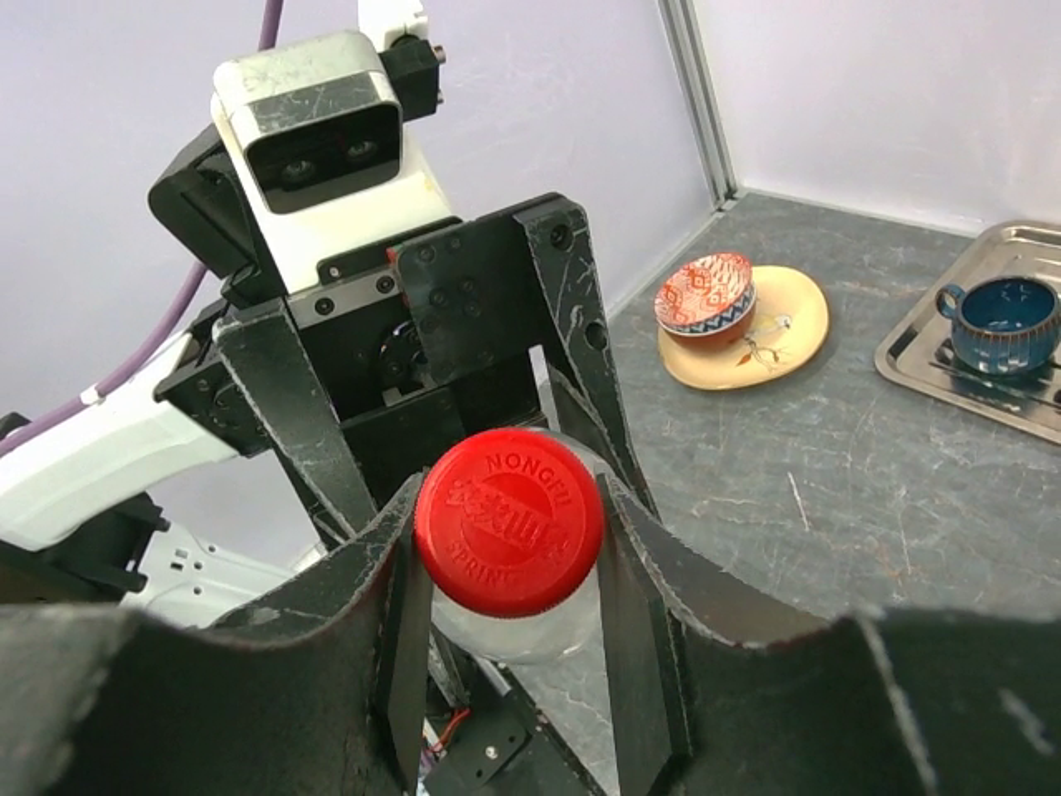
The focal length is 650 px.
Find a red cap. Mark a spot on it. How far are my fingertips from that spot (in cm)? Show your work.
Where the fingertips would meet: at (518, 490), depth ≈ 14.9 cm
Red cap: at (509, 509), depth ≈ 10.7 cm
Forward = object depth - fingertip depth = 10.7 - 14.9 = -4.2 cm
Right of the fingertips ≈ -0.1 cm
Down from the fingertips ≈ -0.3 cm
Total distance = sqrt(forward^2 + right^2 + down^2) = sqrt((-4.2)^2 + (-0.1)^2 + (-0.3)^2) = 4.2 cm
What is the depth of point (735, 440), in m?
0.696
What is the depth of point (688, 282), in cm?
78.5
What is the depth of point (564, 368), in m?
0.210
